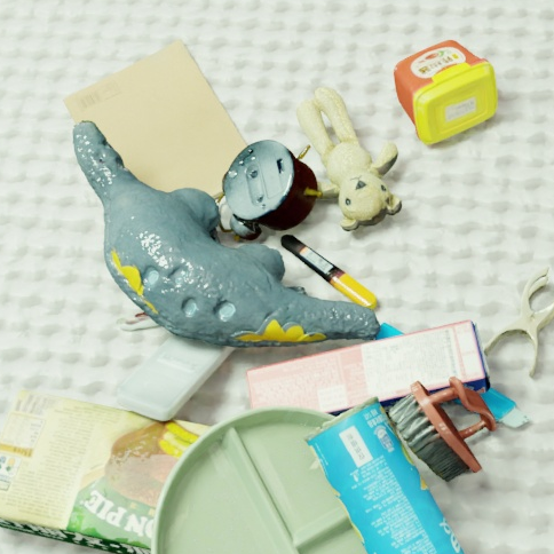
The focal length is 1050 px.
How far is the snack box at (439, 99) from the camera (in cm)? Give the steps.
Opposite edges: (403, 108), (492, 67)
Actual span across the line of sight ~ 10.1 cm
Apparent span = sqrt((492 - 403)**2 + (108 - 67)**2) = 98 px
Depth = focal length * actual span / apparent span = 1050 * 10.1 / 98 = 108.2 cm
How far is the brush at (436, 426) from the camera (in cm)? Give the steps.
Opposite edges: (406, 396), (479, 471)
Actual span across the line of sight ~ 8.6 cm
Apparent span = sqrt((479 - 406)**2 + (471 - 396)**2) = 105 px
Depth = focal length * actual span / apparent span = 1050 * 8.6 / 105 = 86.0 cm
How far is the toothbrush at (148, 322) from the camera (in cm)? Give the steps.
Opposite edges: (117, 324), (307, 293)
Actual span across the line of sight ~ 18.5 cm
Apparent span = sqrt((307 - 117)**2 + (324 - 293)**2) = 193 px
Depth = focal length * actual span / apparent span = 1050 * 18.5 / 193 = 100.6 cm
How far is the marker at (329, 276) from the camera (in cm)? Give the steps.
Opposite edges: (281, 237), (377, 308)
Actual span across the line of sight ~ 11.5 cm
Apparent span = sqrt((377 - 281)**2 + (308 - 237)**2) = 119 px
Depth = focal length * actual span / apparent span = 1050 * 11.5 / 119 = 101.5 cm
